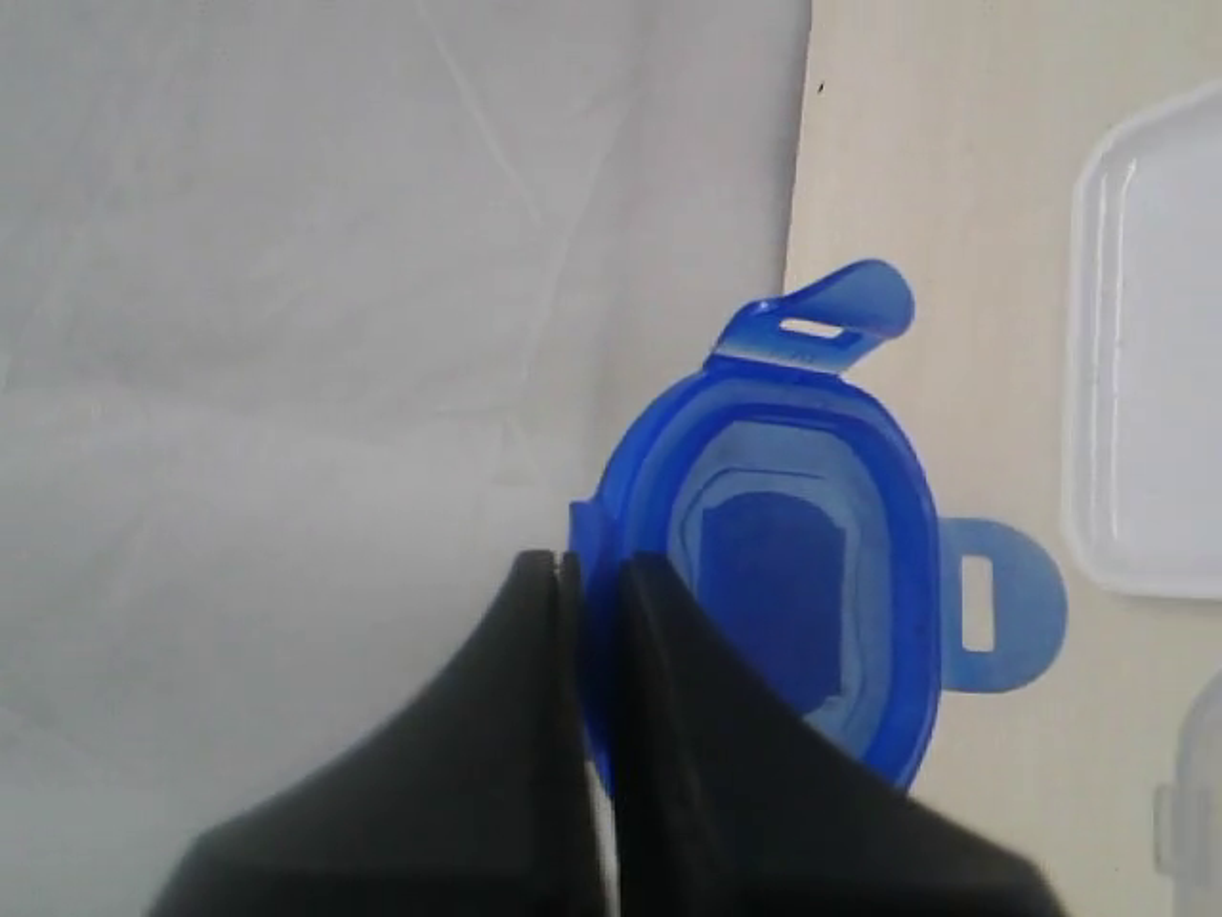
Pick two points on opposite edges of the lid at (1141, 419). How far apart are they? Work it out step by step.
Physical size ~ 19.4 cm
Opposite edges: (1141, 115), (1141, 593)
Size in the image = 593 - 115 = 478 px
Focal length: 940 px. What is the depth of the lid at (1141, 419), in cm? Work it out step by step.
Depth = focal length * physical size / size in the image = 940 * 19.4 / 478 = 38.2 cm
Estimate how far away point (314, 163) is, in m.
0.541
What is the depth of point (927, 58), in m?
0.540
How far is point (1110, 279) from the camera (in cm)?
39.6
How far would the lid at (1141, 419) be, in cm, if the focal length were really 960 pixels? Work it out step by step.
Depth = focal length * physical size / size in the image = 960 * 19.4 / 478 = 39.0 cm
